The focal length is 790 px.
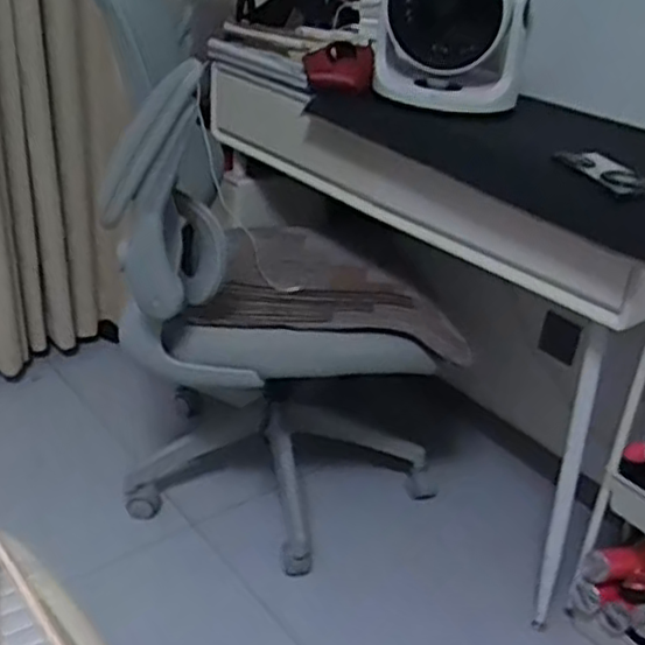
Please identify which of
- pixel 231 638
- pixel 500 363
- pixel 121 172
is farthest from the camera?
pixel 500 363

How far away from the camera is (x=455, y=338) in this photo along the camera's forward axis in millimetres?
1413

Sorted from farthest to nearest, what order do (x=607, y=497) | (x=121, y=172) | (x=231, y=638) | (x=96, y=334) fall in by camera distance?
(x=96, y=334), (x=231, y=638), (x=607, y=497), (x=121, y=172)

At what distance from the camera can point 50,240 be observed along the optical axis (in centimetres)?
179.6

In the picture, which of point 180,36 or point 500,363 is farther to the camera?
point 500,363

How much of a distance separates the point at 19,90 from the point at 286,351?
83.8cm

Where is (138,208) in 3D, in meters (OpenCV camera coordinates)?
(-0.250, -0.155, 1.088)

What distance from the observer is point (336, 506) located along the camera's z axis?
4.930 feet

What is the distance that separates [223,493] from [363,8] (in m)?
0.963

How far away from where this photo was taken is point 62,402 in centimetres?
186.1

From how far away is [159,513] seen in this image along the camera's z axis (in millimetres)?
1515

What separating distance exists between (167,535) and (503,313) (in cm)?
77.6

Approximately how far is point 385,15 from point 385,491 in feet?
2.925

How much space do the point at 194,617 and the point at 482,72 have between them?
3.382ft

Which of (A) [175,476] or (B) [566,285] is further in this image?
(A) [175,476]

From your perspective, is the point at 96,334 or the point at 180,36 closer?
the point at 180,36

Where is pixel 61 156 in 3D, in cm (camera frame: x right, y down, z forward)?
(-56.5, -35.9, 174.0)

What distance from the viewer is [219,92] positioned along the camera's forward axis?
1543mm

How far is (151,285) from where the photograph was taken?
1147mm

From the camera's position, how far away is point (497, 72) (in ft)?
4.011

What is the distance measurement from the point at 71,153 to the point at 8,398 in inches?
22.65

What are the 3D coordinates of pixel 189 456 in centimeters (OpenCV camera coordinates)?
(-24.7, 25.0, 149.4)

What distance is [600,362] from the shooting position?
1104 mm
